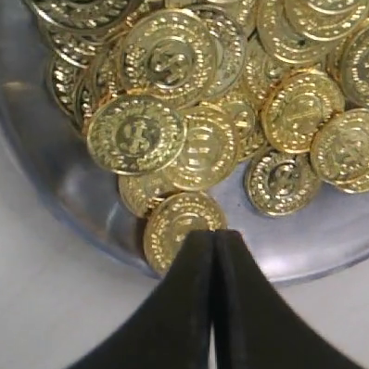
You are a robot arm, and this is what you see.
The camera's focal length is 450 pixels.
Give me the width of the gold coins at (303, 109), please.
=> I'd put it at 3.4 centimeters.
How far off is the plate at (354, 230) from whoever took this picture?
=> I'd estimate 20.5 centimeters.
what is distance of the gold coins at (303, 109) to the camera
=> The camera is 17.8 centimeters from the gold coins at (303, 109).
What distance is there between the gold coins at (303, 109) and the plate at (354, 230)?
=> Somewhere around 6.5 centimeters.
